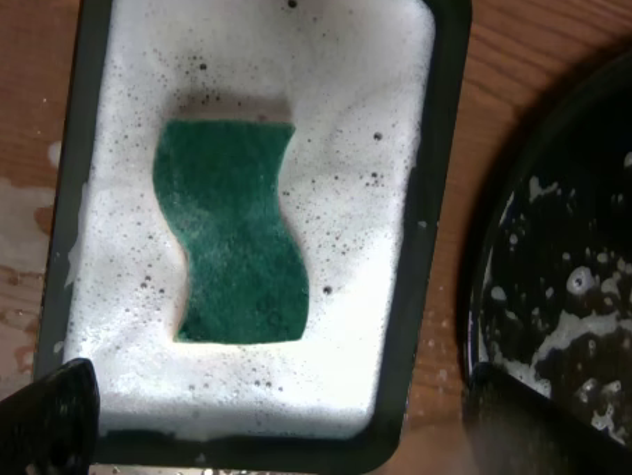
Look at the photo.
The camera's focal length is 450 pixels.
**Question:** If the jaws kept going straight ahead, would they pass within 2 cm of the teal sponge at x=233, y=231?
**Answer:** no

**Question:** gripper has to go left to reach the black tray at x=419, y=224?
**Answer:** no

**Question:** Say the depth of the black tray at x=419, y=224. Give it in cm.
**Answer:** 26.0 cm

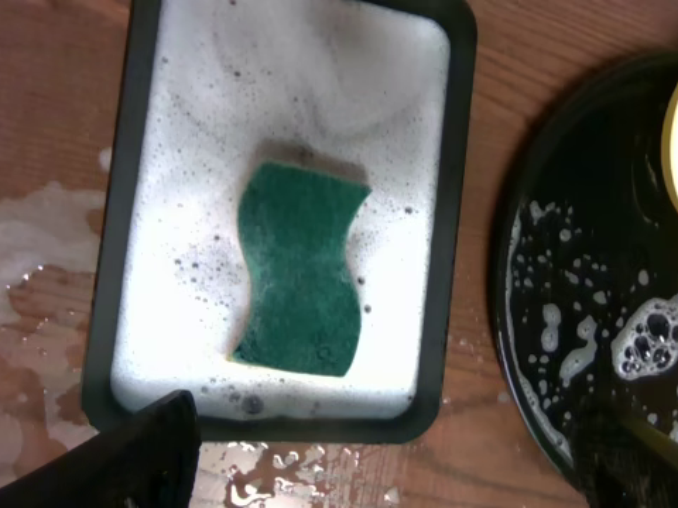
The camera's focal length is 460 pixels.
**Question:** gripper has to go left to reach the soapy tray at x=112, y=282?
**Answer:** yes

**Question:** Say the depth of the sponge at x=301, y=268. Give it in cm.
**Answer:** 25.5 cm

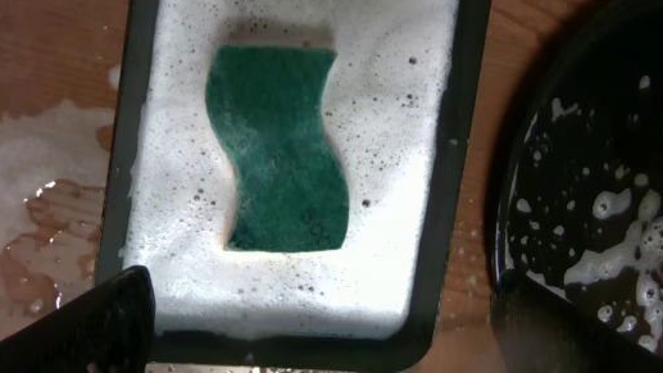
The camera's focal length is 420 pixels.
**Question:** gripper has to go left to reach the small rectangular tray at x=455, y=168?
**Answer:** no

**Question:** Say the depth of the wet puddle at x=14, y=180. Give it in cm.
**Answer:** 23.4 cm

